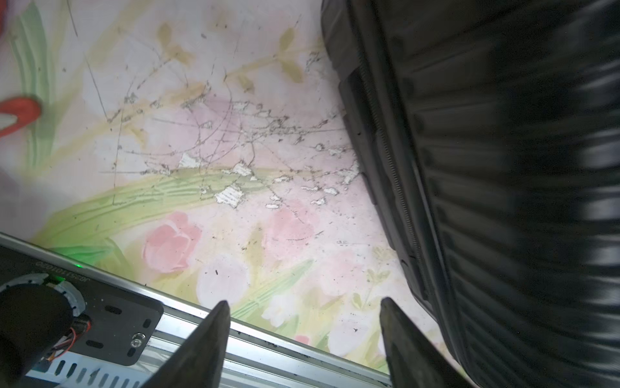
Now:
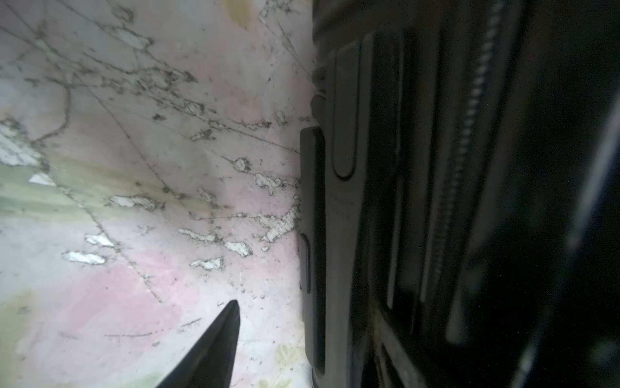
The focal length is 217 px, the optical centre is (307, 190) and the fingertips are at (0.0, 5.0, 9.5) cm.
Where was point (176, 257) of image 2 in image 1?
[303, 201]
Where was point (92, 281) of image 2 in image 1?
[276, 216]
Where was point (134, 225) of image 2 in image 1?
[284, 189]
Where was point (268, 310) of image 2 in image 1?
[359, 225]
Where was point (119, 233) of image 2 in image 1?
[280, 193]
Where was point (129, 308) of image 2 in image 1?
[292, 227]
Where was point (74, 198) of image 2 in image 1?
[263, 183]
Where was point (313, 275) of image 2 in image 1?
[379, 193]
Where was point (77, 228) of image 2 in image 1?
[266, 194]
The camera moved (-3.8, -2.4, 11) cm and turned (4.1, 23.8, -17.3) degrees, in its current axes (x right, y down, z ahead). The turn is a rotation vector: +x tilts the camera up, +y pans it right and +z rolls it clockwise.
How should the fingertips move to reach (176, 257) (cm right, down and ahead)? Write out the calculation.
Same point in image 1: (303, 201)
Lens distortion: small
Corrected for the turn = (303, 201) rotated by (-4.1, -23.8, 17.3) degrees = (201, 202)
Parallax in y = 202 - 257 = -55 px
Pixels from centre = 202 - 190 = 12 px
Depth = (focal length * move down - pixels from centre * move ahead) / parallax = (217 * (-2.4) - 12 * 11) / (-55) = (-520.8 - 132) / (-55) = -652.8 / (-55) = 11.9 cm
Right of the camera ≈ -7.2 cm
Down from the camera ≈ 3.5 cm
Offset = (right, down, depth) - fingertips = (-7.2, 3.5, 11.9) - (0.0, 5.0, 9.5) = (-7.2, -1.5, 2.4) cm
Would closing now pinch that exact spot? no
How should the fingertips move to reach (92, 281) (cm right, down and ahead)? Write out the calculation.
Same point in image 1: (276, 216)
Lens distortion: small
Corrected for the turn = (276, 216) rotated by (-4.1, -23.8, 17.3) degrees = (161, 210)
Parallax in y = 210 - 281 = -71 px
Pixels from centre = 210 - 190 = 20 px
Depth = (focal length * move down - pixels from centre * move ahead) / parallax = (217 * (-2.4) - 20 * 11) / (-71) = (-520.8 - 220) / (-71) = -740.8 / (-71) = 10.4 cm
Right of the camera ≈ -10.3 cm
Down from the camera ≈ 4.1 cm
Offset = (right, down, depth) - fingertips = (-10.3, 4.1, 10.4) - (0.0, 5.0, 9.5) = (-10.3, -0.9, 0.9) cm
Would closing now pinch that exact spot? no
